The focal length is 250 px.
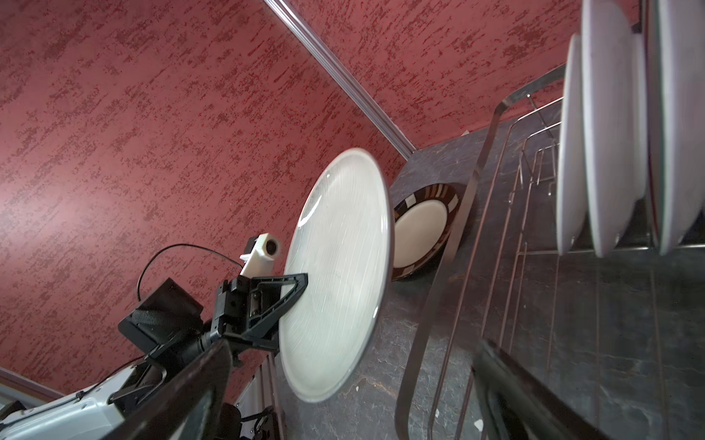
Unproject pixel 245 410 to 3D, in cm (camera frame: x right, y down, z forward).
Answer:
(-24.9, 44.7, 59.9)

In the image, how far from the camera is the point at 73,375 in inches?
21.73

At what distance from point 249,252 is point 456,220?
0.276 metres

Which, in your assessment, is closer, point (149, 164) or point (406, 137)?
point (149, 164)

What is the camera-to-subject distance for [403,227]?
0.537 meters

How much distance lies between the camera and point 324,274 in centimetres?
25.4

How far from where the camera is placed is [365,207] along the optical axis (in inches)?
8.26

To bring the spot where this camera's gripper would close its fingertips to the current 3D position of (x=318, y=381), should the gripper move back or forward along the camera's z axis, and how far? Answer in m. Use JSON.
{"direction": "forward", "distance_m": 0.095}

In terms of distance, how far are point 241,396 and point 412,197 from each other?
0.667 m

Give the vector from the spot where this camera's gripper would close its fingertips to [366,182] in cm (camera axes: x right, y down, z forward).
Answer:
(1.6, -7.5, 11.3)

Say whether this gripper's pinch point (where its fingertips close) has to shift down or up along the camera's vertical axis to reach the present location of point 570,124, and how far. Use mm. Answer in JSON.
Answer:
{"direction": "up", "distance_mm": 105}

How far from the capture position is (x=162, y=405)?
66 millimetres

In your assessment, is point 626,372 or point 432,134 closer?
point 626,372

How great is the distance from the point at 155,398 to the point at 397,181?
74.0 cm

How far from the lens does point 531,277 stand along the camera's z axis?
11.21 inches

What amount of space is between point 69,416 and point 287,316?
0.298m

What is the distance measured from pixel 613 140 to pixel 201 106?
755 mm

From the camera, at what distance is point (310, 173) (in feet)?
2.438

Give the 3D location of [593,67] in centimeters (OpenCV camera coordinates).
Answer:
(13.7, -7.6, 13.8)

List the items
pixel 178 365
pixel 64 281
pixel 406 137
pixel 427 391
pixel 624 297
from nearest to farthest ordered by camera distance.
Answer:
pixel 624 297
pixel 427 391
pixel 178 365
pixel 64 281
pixel 406 137

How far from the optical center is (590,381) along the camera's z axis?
7.87 inches

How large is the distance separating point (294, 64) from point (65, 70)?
19.94 inches

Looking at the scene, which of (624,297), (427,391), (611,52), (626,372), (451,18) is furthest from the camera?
(451,18)

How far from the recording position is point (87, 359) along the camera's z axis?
0.560 m

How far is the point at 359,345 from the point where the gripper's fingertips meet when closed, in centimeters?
6.6

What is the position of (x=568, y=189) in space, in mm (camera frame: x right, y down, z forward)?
(151, -16, 169)

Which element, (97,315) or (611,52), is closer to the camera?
(611,52)
